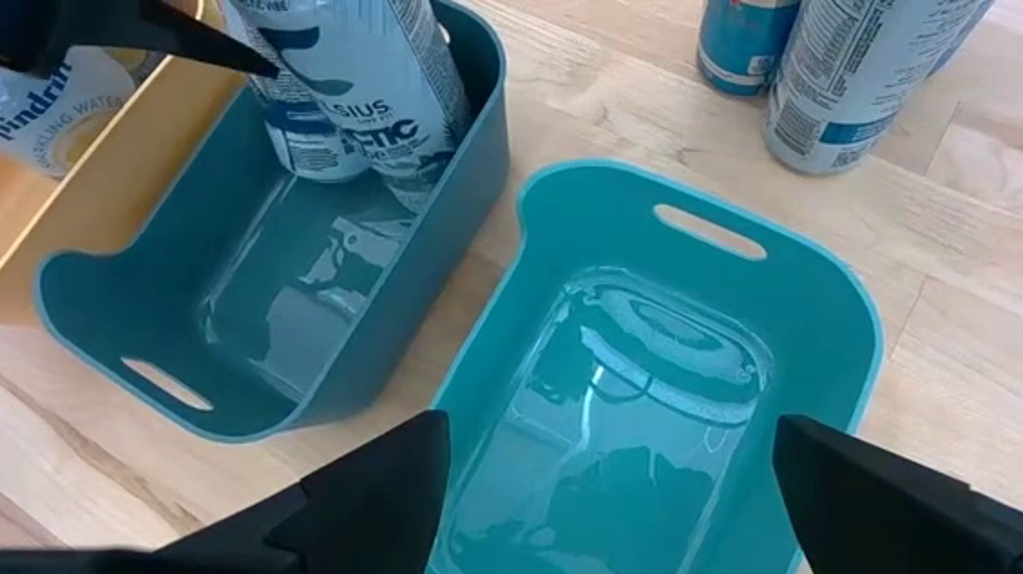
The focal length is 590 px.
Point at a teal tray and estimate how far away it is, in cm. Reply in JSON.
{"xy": [258, 305], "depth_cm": 31.5}
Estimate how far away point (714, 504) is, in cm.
26.3
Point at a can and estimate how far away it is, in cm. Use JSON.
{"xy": [866, 51], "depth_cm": 21.1}
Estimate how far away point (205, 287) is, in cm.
31.6
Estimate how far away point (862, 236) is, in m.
0.29
